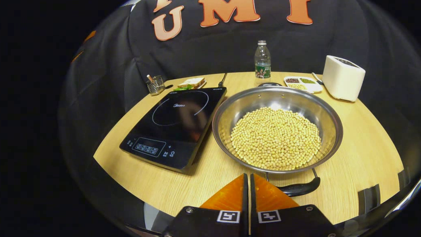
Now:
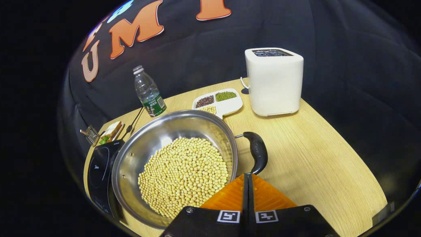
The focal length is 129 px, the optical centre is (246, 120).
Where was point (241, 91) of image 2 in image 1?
[317, 81]
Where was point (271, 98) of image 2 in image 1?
[344, 88]
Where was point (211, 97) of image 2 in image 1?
[296, 79]
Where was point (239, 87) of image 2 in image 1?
[314, 79]
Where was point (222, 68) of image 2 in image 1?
[298, 63]
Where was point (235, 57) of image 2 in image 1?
[309, 56]
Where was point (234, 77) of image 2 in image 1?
[306, 71]
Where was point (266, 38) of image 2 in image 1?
[334, 48]
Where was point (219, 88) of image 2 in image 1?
[299, 75]
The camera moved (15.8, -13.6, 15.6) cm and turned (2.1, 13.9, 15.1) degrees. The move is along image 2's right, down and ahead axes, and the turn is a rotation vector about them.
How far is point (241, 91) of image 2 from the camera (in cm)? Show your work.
In image 1: (317, 81)
Lens distortion: too large to triangulate
Depth: about 44.2 cm
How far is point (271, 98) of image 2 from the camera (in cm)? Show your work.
In image 1: (344, 88)
Lens distortion: too large to triangulate
Depth: about 27.4 cm
